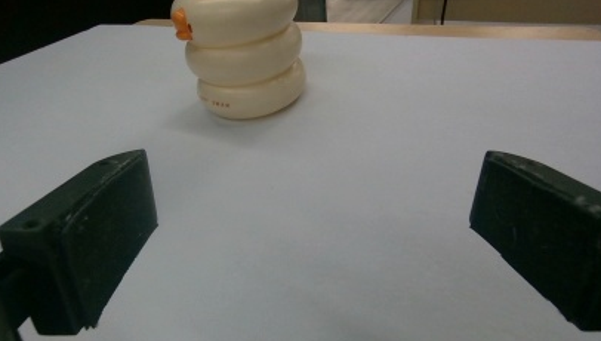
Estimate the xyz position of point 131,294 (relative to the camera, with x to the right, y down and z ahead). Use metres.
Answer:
(-0.088, 0.064, 0.165)

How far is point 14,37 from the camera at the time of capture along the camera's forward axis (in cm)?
71.6

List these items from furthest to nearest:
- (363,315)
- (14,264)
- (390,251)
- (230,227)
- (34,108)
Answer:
1. (34,108)
2. (230,227)
3. (390,251)
4. (363,315)
5. (14,264)

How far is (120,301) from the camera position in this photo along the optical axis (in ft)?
0.533

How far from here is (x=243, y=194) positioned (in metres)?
0.209

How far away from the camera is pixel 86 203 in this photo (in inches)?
2.49

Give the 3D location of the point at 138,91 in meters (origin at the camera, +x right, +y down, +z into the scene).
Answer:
(-0.182, -0.089, 0.358)

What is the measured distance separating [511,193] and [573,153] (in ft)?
0.565

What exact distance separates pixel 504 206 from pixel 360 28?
47.0 cm

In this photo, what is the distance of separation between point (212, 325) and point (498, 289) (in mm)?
131

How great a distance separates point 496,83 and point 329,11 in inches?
112.54

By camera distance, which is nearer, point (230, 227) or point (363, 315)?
point (363, 315)

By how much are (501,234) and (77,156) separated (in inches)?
12.19

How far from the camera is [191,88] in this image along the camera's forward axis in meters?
0.345

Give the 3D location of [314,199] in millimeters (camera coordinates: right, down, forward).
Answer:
(9, 18, 199)

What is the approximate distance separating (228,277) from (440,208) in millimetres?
122

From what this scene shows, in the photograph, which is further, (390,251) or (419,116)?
(419,116)

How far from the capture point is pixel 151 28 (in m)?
0.559

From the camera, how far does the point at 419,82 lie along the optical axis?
297mm

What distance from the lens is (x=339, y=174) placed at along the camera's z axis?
0.209 meters

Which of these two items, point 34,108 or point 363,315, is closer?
point 363,315

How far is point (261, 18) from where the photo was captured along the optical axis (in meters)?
0.231

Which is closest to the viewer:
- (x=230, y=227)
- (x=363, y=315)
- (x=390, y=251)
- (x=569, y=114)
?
(x=363, y=315)
